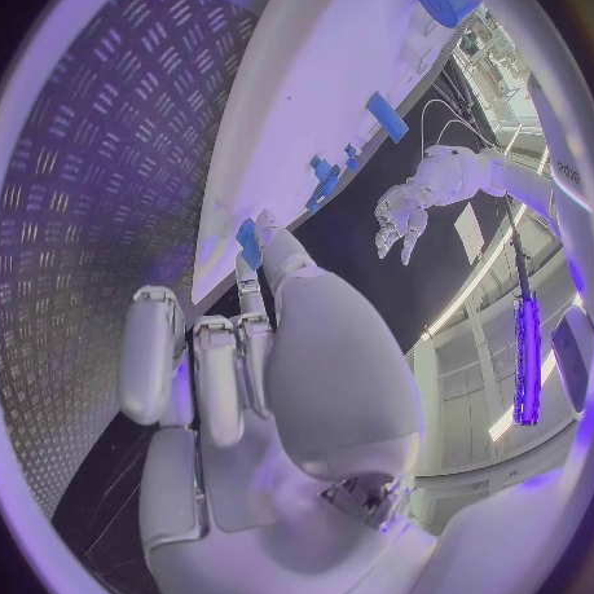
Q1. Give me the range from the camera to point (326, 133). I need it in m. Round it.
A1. Its depth is about 0.10 m.

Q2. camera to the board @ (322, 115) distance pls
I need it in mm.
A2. It's 77 mm away.

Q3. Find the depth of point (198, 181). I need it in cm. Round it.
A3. It's 7 cm away.

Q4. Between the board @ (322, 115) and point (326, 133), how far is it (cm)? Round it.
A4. Roughly 3 cm.

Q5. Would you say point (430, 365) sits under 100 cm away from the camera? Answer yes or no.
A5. No.

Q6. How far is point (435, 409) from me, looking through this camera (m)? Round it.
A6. The depth is 1.80 m.

